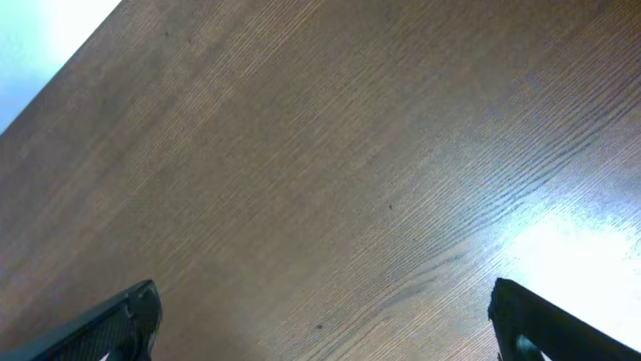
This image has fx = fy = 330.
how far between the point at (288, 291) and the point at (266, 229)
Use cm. 6.8 cm.
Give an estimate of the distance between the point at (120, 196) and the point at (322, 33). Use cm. 26.7 cm.
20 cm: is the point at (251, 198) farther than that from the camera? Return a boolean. True
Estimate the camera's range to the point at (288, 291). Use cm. 33.4 cm.
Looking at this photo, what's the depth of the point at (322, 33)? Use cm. 31.5 cm.
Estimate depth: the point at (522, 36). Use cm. 30.1 cm.
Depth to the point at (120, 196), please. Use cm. 34.1 cm.
